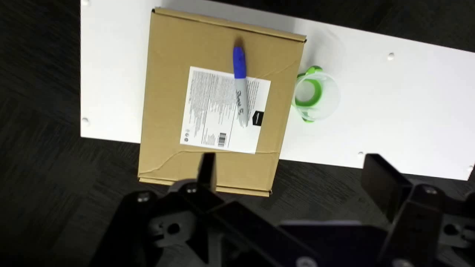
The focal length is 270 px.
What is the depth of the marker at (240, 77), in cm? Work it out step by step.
True size ≈ 14.6 cm
Opposite edges: (237, 39), (244, 126)
Size in pixels = √((244 − 237)² + (126 − 39)²) = 87 px
Distance = focal length × true size ÷ size in pixels = 270 × 14.6 ÷ 87 = 45.3 cm
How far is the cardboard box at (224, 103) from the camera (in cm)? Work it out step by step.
True size ≈ 25.0 cm
Opposite edges: (145, 94), (289, 111)
Size in pixels = √((289 − 145)² + (111 − 94)²) = 145 px
Distance = focal length × true size ÷ size in pixels = 270 × 25.0 ÷ 145 = 46.6 cm
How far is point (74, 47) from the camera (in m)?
1.07
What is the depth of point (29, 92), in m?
1.10
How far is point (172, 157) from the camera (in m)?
0.49
